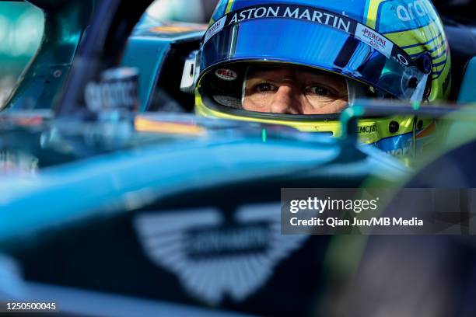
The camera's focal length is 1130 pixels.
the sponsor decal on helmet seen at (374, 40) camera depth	5.0 ft
